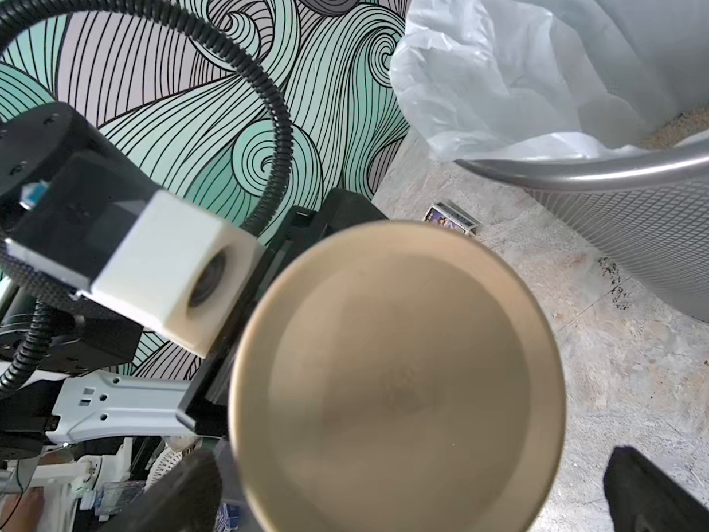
**Question:** From the camera's viewpoint, is the surface at <645, 308> closer in than the surface at <250, 32>?
**Answer:** yes

**Question:** Say which is more distant from the camera: the surface at <90, 27> or the surface at <255, 118>.
**Answer:** the surface at <255, 118>

**Question:** How far off is the surface at <196, 12> from the surface at <598, 326>?
**Answer:** roughly 66.6 cm

**Question:** Is the surface at <381, 67> farther from the camera than the surface at <196, 12>, or is it the other way around?
**Answer:** the surface at <381, 67>

**Question:** If I'm looking through this camera, how far away is the surface at <598, 326>?
**Answer:** roughly 34.7 cm

**Question:** What is the Euclidean distance between the surface at <250, 32> and the surface at <90, 27>?
**Answer:** roughly 20.8 cm

**Question:** Can you estimate how far the surface at <255, 118> is from the surface at <381, 67>?
**Answer:** roughly 25.6 cm

